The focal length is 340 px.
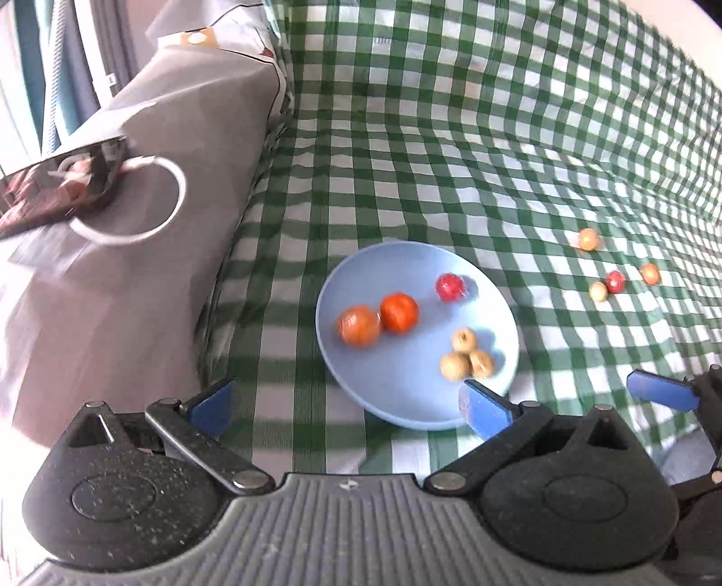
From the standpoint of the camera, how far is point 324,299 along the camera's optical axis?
30.5 centimetres

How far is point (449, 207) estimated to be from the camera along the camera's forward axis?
17.29 inches

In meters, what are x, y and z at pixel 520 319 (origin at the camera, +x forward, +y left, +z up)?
(0.346, -0.192, -0.022)

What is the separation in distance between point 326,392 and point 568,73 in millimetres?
733

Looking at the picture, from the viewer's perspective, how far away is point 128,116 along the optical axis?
217 mm

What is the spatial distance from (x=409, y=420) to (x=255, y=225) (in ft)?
0.899

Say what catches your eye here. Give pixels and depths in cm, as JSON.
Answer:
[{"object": "grey bag", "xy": [136, 203], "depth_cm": 19.0}, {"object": "light blue plate", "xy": [352, 280], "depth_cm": 33.0}, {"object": "wrapped red fruit", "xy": [450, 286], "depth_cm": 33.2}, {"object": "wrapped orange fruit", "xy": [360, 326], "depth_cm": 28.5}]

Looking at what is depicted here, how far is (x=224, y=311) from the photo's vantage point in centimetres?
30.8

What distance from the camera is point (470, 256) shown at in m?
0.393

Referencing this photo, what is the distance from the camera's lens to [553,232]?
17.21 inches

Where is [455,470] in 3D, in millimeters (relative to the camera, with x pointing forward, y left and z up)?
(63, -22, -37)

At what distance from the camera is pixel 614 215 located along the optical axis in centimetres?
48.0

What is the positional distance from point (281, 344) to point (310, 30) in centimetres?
52.6

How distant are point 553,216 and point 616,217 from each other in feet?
0.605

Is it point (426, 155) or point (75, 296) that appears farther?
point (426, 155)

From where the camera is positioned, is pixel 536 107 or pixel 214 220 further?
pixel 536 107

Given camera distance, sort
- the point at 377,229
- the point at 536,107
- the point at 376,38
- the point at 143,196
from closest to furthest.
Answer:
the point at 143,196
the point at 377,229
the point at 376,38
the point at 536,107

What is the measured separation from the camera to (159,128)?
9.01 inches
